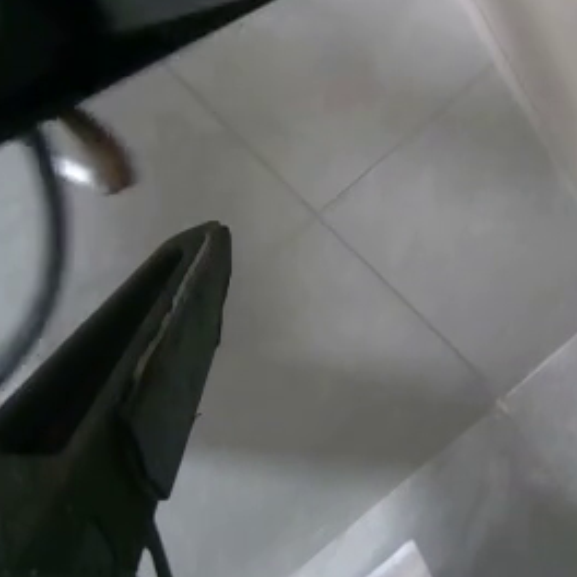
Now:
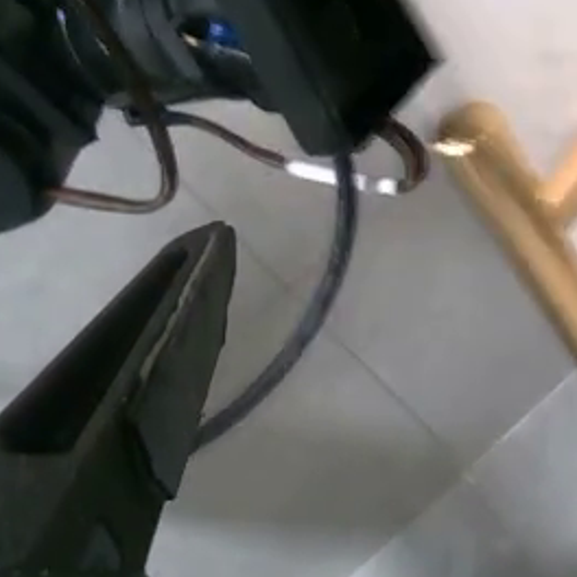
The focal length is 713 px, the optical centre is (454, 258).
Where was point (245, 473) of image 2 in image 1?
[272, 395]
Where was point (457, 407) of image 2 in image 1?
[496, 334]
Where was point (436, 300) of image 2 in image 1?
[481, 223]
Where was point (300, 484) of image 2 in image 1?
[329, 406]
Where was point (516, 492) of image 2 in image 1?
[553, 424]
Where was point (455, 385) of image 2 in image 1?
[495, 312]
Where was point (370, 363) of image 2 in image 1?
[407, 288]
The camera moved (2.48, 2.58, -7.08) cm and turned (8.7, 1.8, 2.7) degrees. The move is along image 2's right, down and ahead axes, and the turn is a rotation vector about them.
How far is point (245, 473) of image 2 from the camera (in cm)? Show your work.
Same point in image 1: (272, 395)
Lens distortion: small
Without the rotation = (272, 395) rotated by (-8.7, -1.8, -2.7) degrees = (249, 523)
Shift in y = 523 - 473 = 50 px
Pixels from centre = 523 - 258 = 265 px
Depth = (focal length * move down - pixels from centre * move ahead) / shift = (713 * 2.58 - 265 * (-7.08)) / 50 = (1839.54 - (-1876.2)) / 50 = 3715.74 / 50 = 74.3 cm
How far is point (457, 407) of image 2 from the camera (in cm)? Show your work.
Same point in image 1: (496, 334)
Lens distortion: small
Without the rotation = (496, 334) rotated by (-8.7, -1.8, -2.7) degrees = (481, 444)
Shift in y = 444 - 407 = 37 px
Pixels from centre = 444 - 258 = 186 px
Depth = (focal length * move down - pixels from centre * move ahead) / shift = (713 * 2.58 - 186 * (-7.08)) / 37 = (1839.54 - (-1316.88)) / 37 = 3156.42 / 37 = 85.3 cm
